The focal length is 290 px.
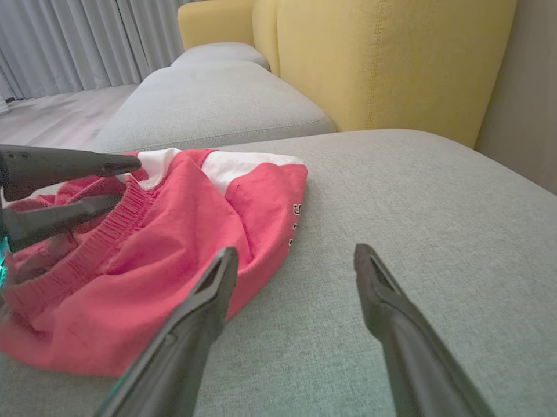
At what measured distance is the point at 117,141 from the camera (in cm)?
61.3

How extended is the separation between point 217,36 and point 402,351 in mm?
2951

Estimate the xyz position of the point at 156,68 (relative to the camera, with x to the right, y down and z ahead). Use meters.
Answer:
(-1.339, -1.543, 3.321)

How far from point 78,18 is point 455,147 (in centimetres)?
386.2

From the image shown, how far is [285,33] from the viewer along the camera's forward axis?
1284 mm

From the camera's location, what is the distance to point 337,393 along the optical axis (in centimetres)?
14.4

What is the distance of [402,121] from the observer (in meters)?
0.60

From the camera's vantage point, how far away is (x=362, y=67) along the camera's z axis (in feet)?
1.91

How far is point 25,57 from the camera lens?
9.975 feet

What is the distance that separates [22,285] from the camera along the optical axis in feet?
0.58

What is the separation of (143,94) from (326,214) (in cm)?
85.6

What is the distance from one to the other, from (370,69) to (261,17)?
158.7 centimetres

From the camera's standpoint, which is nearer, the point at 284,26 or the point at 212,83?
the point at 212,83

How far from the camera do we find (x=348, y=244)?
0.23 metres

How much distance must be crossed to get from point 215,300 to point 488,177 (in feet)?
1.17

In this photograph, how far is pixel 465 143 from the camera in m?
0.66

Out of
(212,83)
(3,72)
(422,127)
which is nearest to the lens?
(422,127)

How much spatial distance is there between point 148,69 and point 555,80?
3656 millimetres

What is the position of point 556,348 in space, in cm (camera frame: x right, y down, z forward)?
(16.6, 8.3, 15.1)

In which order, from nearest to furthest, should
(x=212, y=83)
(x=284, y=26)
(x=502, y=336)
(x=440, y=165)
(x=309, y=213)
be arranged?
(x=502, y=336), (x=309, y=213), (x=440, y=165), (x=212, y=83), (x=284, y=26)

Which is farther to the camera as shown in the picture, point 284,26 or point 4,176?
point 284,26

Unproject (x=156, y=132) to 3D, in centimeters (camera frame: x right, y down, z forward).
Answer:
(-25.4, -15.7, 62.4)

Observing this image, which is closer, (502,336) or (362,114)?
(502,336)
